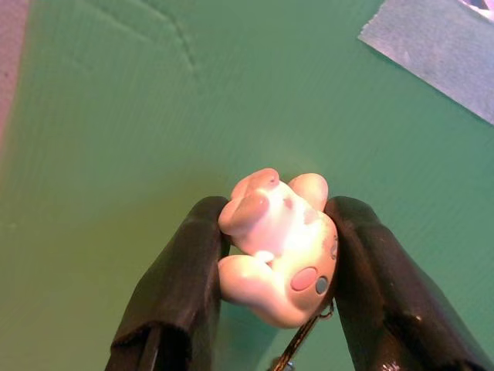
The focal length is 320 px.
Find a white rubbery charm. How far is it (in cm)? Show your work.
Location: (273, 219)
Edges: (278, 174), (278, 326)
Size in the image = 326 - 174 = 152 px
Actual size ≈ 3.8 cm
Depth = focal length × actual size / size in the image = 320 × 3.8 / 152 = 8.0 cm
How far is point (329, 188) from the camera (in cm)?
10.4
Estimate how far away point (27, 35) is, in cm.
9.0
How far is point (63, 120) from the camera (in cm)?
9.9
